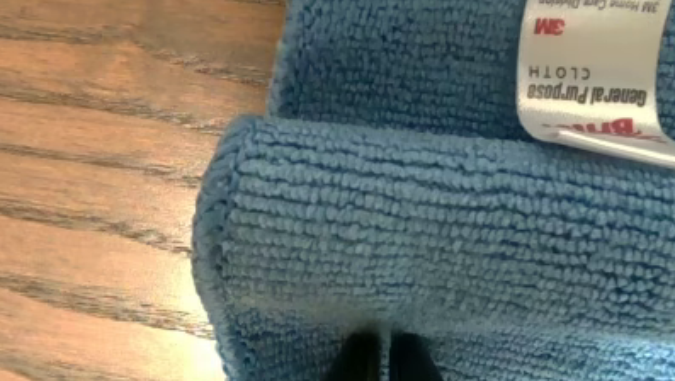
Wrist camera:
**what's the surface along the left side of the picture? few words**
a wood-grain tabletop or floor

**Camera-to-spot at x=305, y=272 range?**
Looks like 8.4 centimetres.

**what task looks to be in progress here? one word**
Folding

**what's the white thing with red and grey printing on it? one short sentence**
It's a sewn-on fabric label.

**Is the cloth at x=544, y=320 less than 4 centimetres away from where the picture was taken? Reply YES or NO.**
NO.

